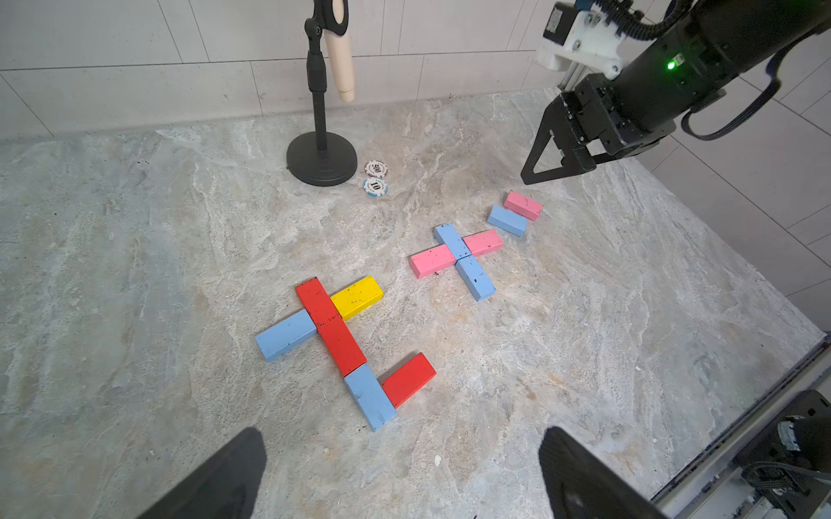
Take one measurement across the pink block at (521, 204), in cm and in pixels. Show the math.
Real size ≈ 6.2 cm
Edge pixels: (506, 197), (540, 214)
Apparent size = sqrt((540 - 506)^2 + (214 - 197)^2) = 38 px
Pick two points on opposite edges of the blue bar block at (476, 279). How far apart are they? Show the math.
Real size ≈ 6.1 cm
Edge pixels: (463, 258), (487, 297)
Apparent size = sqrt((487 - 463)^2 + (297 - 258)^2) = 46 px
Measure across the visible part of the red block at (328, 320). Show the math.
Real size ≈ 11.7 cm
Edge pixels: (306, 281), (355, 368)
Apparent size = sqrt((355 - 306)^2 + (368 - 281)^2) = 100 px
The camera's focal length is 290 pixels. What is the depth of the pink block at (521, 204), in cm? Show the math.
Depth = focal length * real size / apparent size = 290 * 6.2 / 38 = 47.3 cm
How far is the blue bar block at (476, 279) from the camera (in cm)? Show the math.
Depth = focal length * real size / apparent size = 290 * 6.1 / 46 = 38.5 cm
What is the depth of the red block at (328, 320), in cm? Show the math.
Depth = focal length * real size / apparent size = 290 * 11.7 / 100 = 33.9 cm
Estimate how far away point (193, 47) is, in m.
0.442
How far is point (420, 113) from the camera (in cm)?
60.8
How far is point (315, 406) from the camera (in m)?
0.306
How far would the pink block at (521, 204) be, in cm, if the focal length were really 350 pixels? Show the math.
Depth = focal length * real size / apparent size = 350 * 6.2 / 38 = 57.1 cm
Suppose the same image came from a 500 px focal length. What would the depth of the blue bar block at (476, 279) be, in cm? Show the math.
Depth = focal length * real size / apparent size = 500 * 6.1 / 46 = 66.3 cm
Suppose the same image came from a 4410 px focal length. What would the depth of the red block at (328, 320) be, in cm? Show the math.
Depth = focal length * real size / apparent size = 4410 * 11.7 / 100 = 516.0 cm
